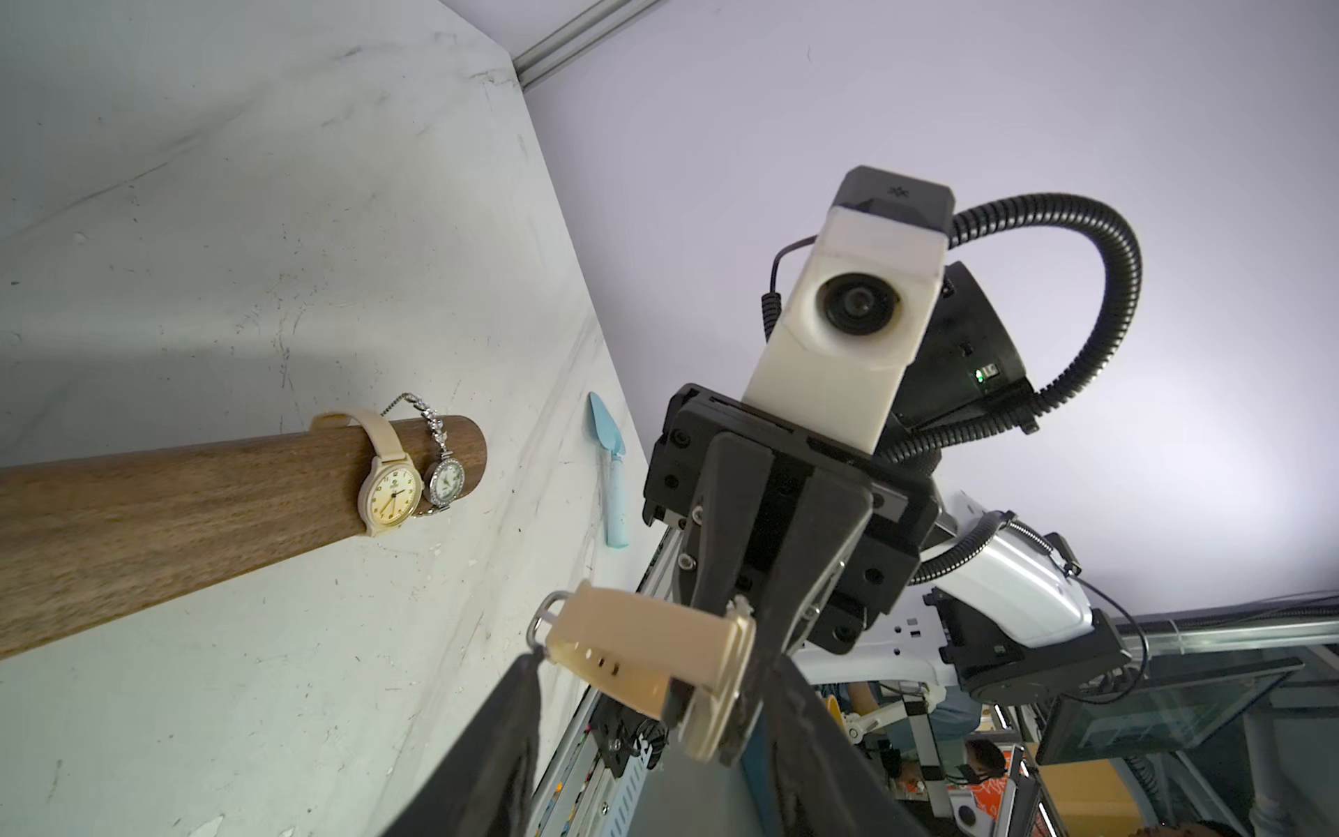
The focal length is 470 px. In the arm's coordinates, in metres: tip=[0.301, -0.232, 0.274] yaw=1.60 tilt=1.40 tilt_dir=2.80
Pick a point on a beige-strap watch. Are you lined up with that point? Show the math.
Beige-strap watch: pixel (645, 644)
Going straight down, the gripper lands at: (65, 750)
Gap right in the image ~ 0.003 m
Gap up in the image ~ 0.008 m
Image right, in the arm's axes = (cos(yaw), sin(yaw)) = (cos(1.60), sin(1.60)) = (-0.029, 1.000)
Image up, in the arm's axes = (-sin(yaw), cos(yaw)) = (-1.000, -0.029)
Move = gap right * image right + gap up * image up = 0.003 * (-0.029, 1.000) + 0.008 * (-1.000, -0.029) = (-0.008, 0.003) m
New position = tip + move = (0.301, -0.232) + (-0.008, 0.003) = (0.293, -0.229) m
Distance to move = sqrt((-0.008)**2 + 0.003**2) = 0.009 m
Lined up (within 0.02 m)? 0.009 < 0.02, so yes
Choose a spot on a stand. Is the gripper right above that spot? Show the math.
Stand: pixel (180, 508)
Going straight down, the gripper lands at: (65, 750)
Gap right in the image ~ -0.037 m (as if seen from straight overhead; perspective puts the point's pixel right of the landing spot)
Gap up in the image ~ 0.059 m
Image right, in the arm's axes = (cos(yaw), sin(yaw)) = (cos(1.60), sin(1.60)) = (-0.029, 1.000)
Image up, in the arm's axes = (-sin(yaw), cos(yaw)) = (-1.000, -0.029)
Move = gap right * image right + gap up * image up = -0.037 * (-0.029, 1.000) + 0.059 * (-1.000, -0.029) = (-0.058, -0.039) m
New position = tip + move = (0.301, -0.232) + (-0.058, -0.039) = (0.243, -0.271) m
Distance to move = sqrt((-0.058)**2 + (-0.039)**2) = 0.070 m
Lined up (within 0.02 m)? 0.070 >= 0.02, so no
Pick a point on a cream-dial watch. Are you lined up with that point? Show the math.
Cream-dial watch: pixel (388, 499)
Going straight down, the gripper lands at: (65, 750)
Gap right in the image ~ 0.032 m
Gap up in the image ~ 0.097 m
Image right, in the arm's axes = (cos(yaw), sin(yaw)) = (cos(1.60), sin(1.60)) = (-0.029, 1.000)
Image up, in the arm's axes = (-sin(yaw), cos(yaw)) = (-1.000, -0.029)
Move = gap right * image right + gap up * image up = 0.032 * (-0.029, 1.000) + 0.097 * (-1.000, -0.029) = (-0.098, 0.029) m
New position = tip + move = (0.301, -0.232) + (-0.098, 0.029) = (0.203, -0.203) m
Distance to move = sqrt((-0.098)**2 + 0.029**2) = 0.102 m
Lined up (within 0.02 m)? 0.102 >= 0.02, so no
